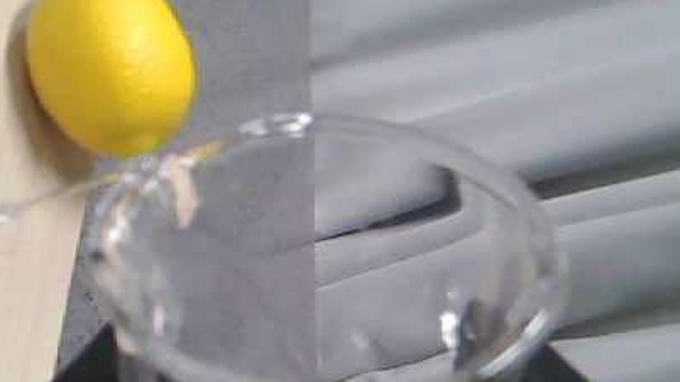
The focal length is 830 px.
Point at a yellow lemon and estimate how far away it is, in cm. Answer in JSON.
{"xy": [105, 43], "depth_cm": 32.7}
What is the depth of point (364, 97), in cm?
78.4
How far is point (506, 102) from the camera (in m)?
0.698
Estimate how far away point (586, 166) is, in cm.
66.2
